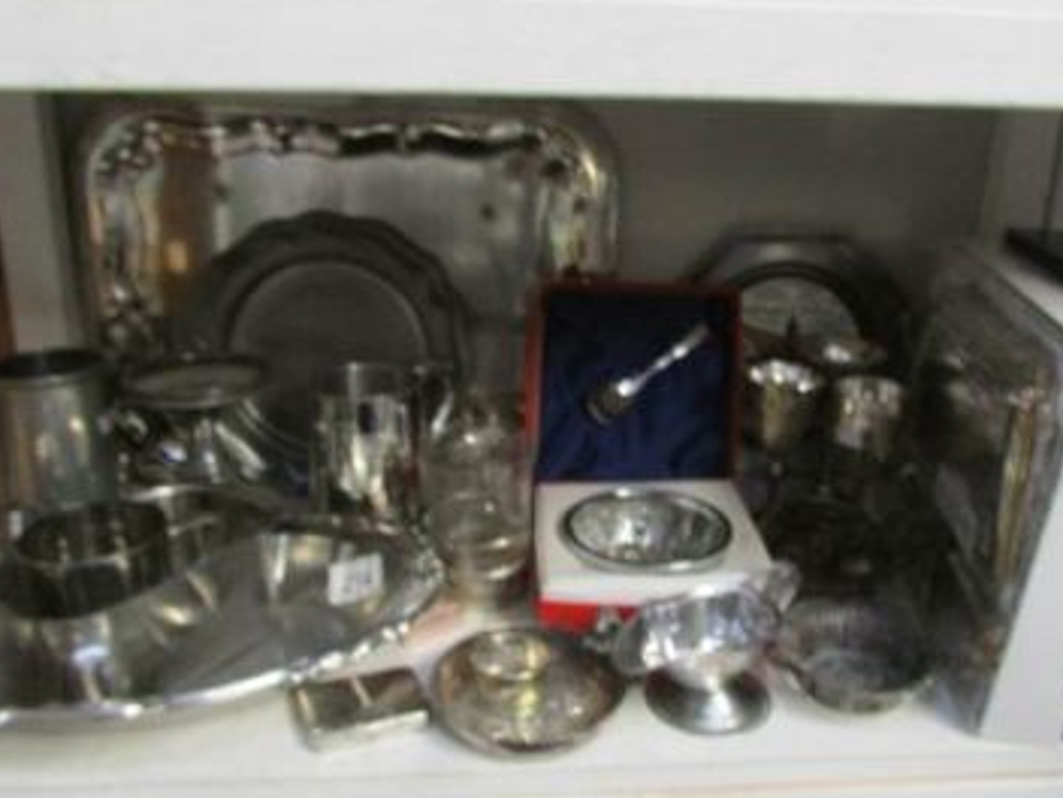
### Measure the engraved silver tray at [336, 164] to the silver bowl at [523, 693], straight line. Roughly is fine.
approximately 43 cm

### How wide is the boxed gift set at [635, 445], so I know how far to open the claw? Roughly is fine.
approximately 14 cm

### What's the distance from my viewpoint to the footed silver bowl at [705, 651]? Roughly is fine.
approximately 72 cm

